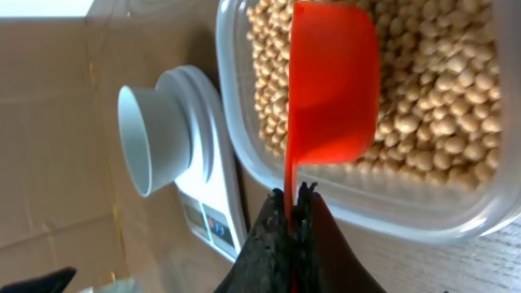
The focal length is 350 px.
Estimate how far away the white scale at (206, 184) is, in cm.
40.5
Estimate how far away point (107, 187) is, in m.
1.063
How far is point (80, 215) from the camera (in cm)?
101.8
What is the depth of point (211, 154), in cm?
35.3
